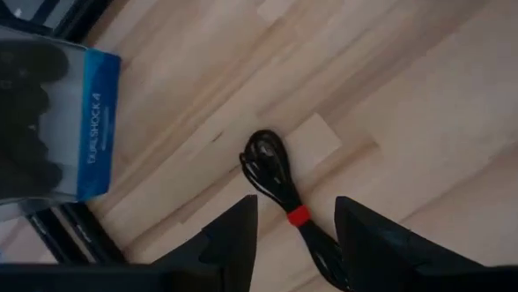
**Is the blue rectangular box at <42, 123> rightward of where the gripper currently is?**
no

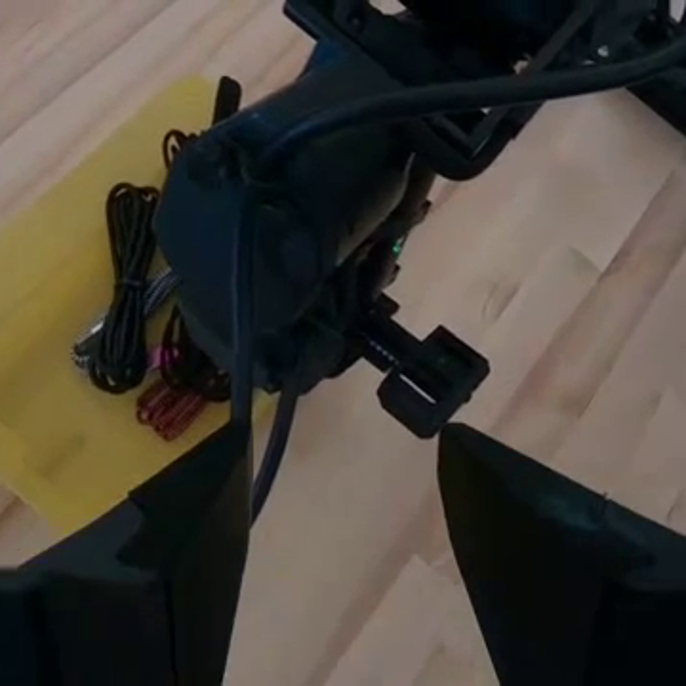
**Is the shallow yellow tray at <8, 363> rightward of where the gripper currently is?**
no

